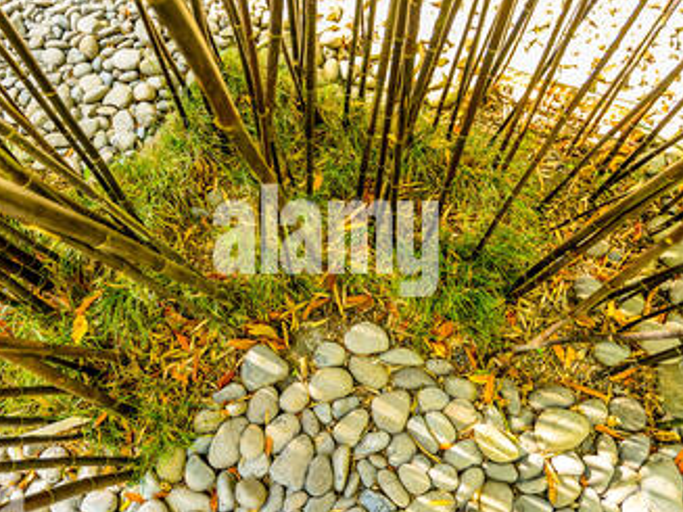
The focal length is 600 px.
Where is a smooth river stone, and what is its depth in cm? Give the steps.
Pixel: (562, 429)
Opposite edges: (535, 431), (590, 429)
Size in pixels = √((590 − 535)² + (431 − 429)²) = 55 px
True size ≈ 7.4 cm
Distance = focal length × true size / size in pixels = 600 × 7.4 / 55 = 80.7 cm
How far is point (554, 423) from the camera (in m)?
0.83
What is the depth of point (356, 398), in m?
0.86
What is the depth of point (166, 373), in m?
0.86
